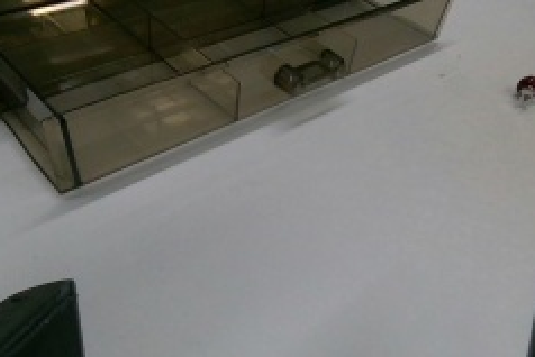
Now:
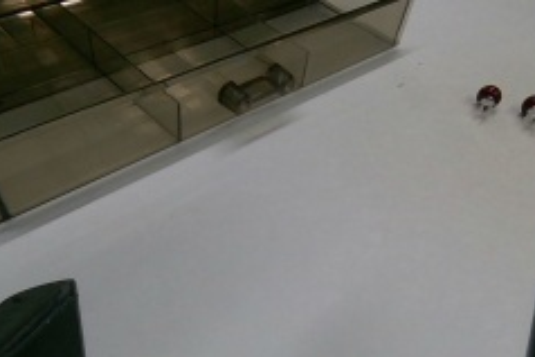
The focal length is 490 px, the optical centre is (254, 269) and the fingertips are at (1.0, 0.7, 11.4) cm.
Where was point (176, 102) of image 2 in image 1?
[236, 81]
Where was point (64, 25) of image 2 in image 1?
[126, 10]
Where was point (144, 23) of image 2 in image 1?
[191, 14]
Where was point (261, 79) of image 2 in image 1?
[314, 63]
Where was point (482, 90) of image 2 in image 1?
[522, 80]
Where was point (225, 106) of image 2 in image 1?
[281, 88]
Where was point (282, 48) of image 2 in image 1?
[332, 35]
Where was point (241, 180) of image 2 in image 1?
[295, 159]
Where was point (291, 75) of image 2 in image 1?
[342, 60]
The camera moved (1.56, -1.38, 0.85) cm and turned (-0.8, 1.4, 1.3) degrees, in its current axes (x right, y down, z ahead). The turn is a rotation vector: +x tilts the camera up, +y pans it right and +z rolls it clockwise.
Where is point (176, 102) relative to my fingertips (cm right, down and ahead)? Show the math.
Match in image 1: (236, 81)
Lens distortion: small
Without the rotation = (236, 81) rotated by (0.8, -1.4, -1.3) degrees = (219, 73)
Parallax in x = 219 - 176 = 43 px
Pixels from centre = 219 - 254 = -35 px
Depth = (focal length * move right - pixels from centre * move ahead) / parallax = (490 * 1.56 - (-35) * 0.85) / 43 = (764.4 - (-29.75)) / 43 = 794.15 / 43 = 18.5 cm
Right of the camera = (x - centre x) * depth / focal length = (176 - 254) * 18.5 / 490 = -2.9 cm
Down from the camera = (y - centre y) * depth / focal length = (102 - 269) * 18.5 / 490 = -6.3 cm
From the fingertips = (right, down, depth) - fingertips = (-2.9, -6.3, 18.5) - (1.0, 0.7, 11.4) = (-3.9, -7.0, 7.1) cm
Would closing now pinch that exact spot? no
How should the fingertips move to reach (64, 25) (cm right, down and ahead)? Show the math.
Match in image 1: (126, 10)
Lens distortion: small
Without the rotation = (126, 10) rotated by (0.8, -1.4, -1.3) degrees = (106, 3)
Parallax in x = 106 - 64 = 42 px
Pixels from centre = 106 - 254 = -148 px
Depth = (focal length * move right - pixels from centre * move ahead) / parallax = (490 * 1.56 - (-148) * 0.85) / 42 = (764.4 - (-125.8)) / 42 = 890.2 / 42 = 21.2 cm
Right of the camera: about -8.3 cm
Down from the camera: about -10.7 cm
From the fingertips = (right, down, depth) - fingertips = (-8.3, -10.7, 21.2) - (1.0, 0.7, 11.4) = (-9.3, -11.4, 9.8) cm
Would closing now pinch that exact spot? no
